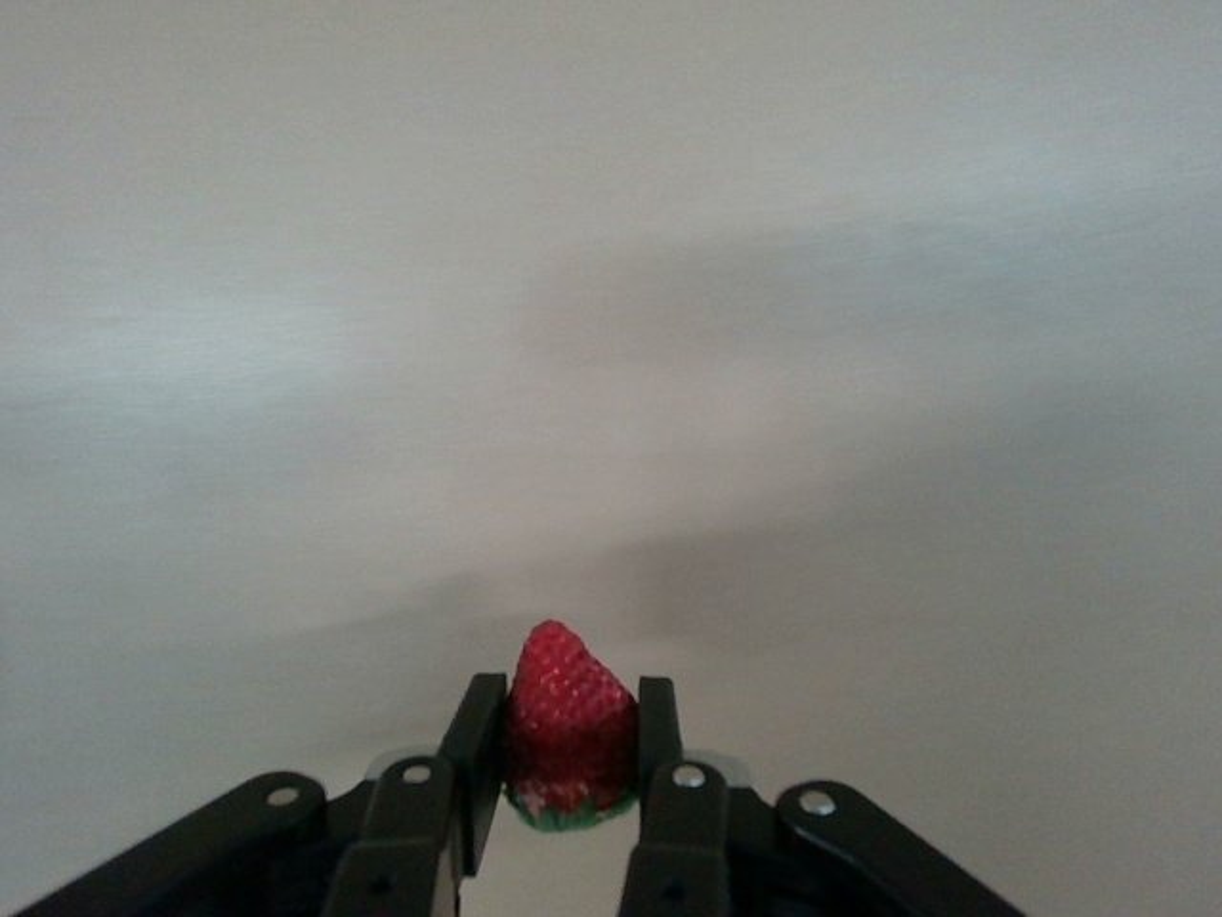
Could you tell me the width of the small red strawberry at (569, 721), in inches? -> 1.0 in
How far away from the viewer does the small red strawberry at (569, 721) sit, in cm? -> 14.1 cm
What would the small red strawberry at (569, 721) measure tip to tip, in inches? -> 1.5 in
